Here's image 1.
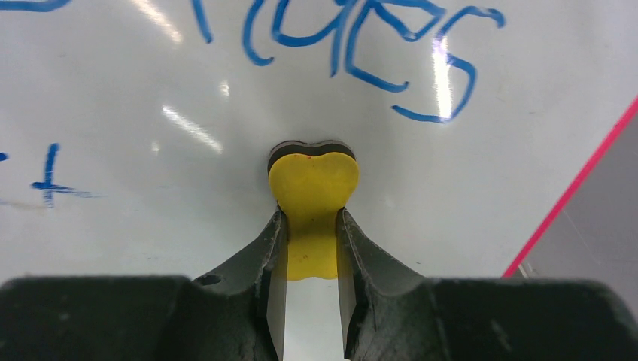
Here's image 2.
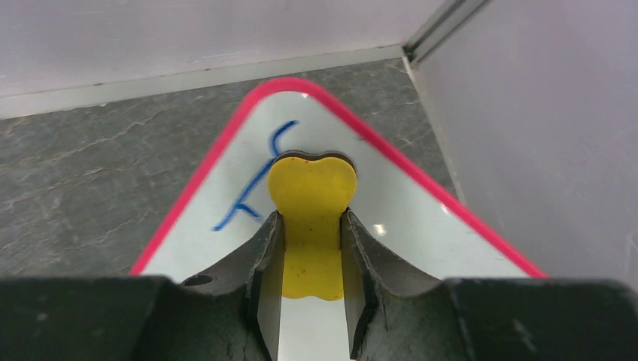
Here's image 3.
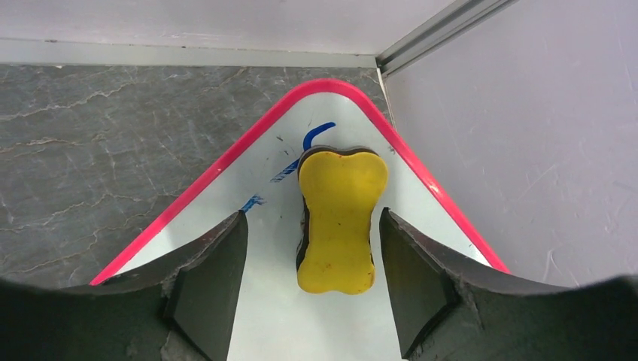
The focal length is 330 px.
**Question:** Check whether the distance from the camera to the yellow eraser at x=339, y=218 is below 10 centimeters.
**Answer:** No.

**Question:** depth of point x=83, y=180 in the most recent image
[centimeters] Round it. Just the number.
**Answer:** 27

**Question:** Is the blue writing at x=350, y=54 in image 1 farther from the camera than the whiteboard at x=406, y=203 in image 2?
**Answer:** No.

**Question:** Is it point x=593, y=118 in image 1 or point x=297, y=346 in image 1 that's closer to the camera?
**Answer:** point x=593, y=118 in image 1

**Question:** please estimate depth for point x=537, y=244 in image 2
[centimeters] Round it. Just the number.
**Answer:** 39

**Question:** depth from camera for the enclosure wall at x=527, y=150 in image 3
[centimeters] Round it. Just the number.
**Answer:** 37

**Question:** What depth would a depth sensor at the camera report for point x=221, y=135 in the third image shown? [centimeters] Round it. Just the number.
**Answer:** 33

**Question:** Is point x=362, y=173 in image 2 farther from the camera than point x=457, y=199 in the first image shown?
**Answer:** No.

